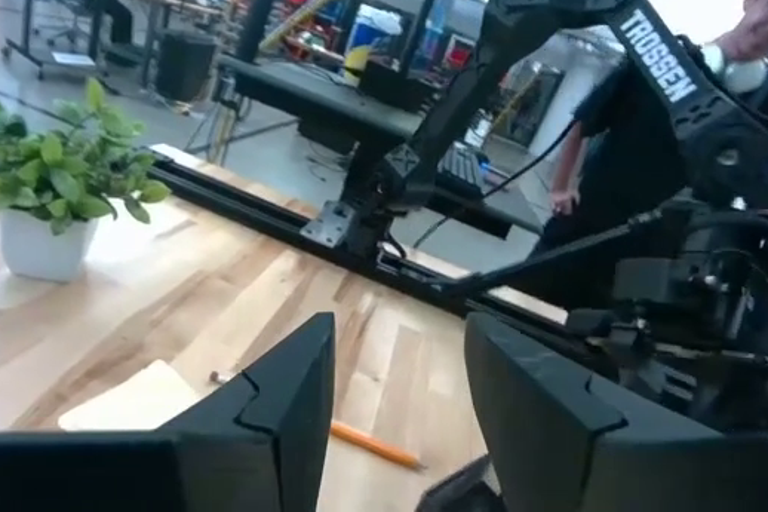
Input: How far are the gripper fingertips from the orange pencil at pixel (346, 432), in mm?
Output: 307 millimetres
Input: can u tell if the potted plant is left or right of gripper
Output: Left
Input: If the gripper moves 580 millimetres in the direction it points, is it still short of the potted plant, or not? (Y/N)
Output: N
